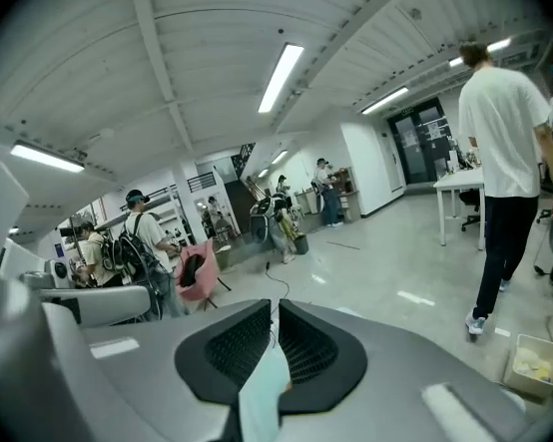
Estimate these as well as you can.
Depth-wise, how much farther is the point at (320,121) than the point at (257,122)?
Answer:
Roughly 0.47 meters.
Depth-wise, which is further back, the point at (354,244) or the point at (383,180)?
Answer:
The farther one is the point at (383,180).
what depth is the point at (370,179) at
Answer:
Roughly 3.49 meters from the viewpoint.
Depth order question: does the point at (349,167) come after the point at (195,124) going away from the camera? Answer yes or no.
Answer:
Yes.
How far is the point at (370,179) to the point at (354,244)?
Answer:
I'd say 2.19 meters.
Tell me how far it is between the point at (320,121) and the point at (383,180).
Answer:
Somewhere around 2.39 meters.
